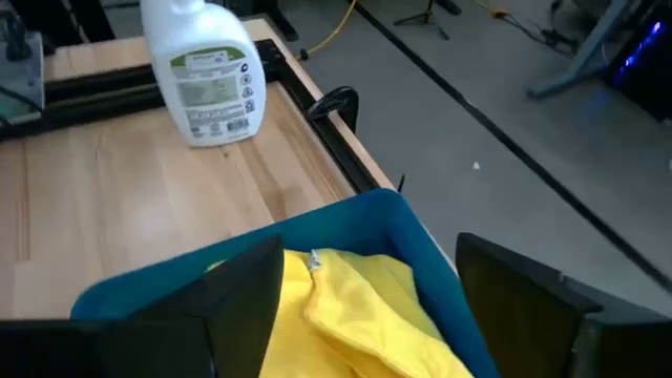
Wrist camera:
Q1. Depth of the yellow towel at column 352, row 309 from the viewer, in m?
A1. 0.219 meters

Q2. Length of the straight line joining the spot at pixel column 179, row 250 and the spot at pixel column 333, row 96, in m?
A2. 0.258 meters

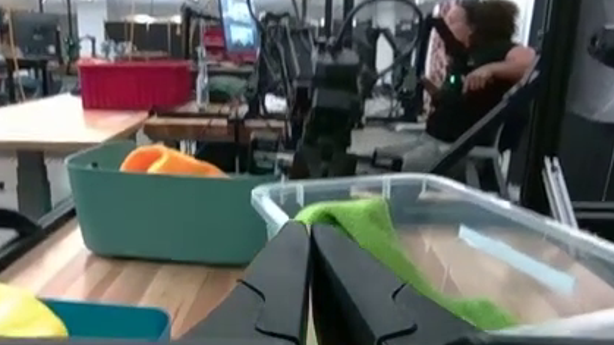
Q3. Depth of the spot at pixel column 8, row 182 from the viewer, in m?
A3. 3.753 meters

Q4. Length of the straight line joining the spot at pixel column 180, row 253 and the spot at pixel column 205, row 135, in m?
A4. 1.329 meters

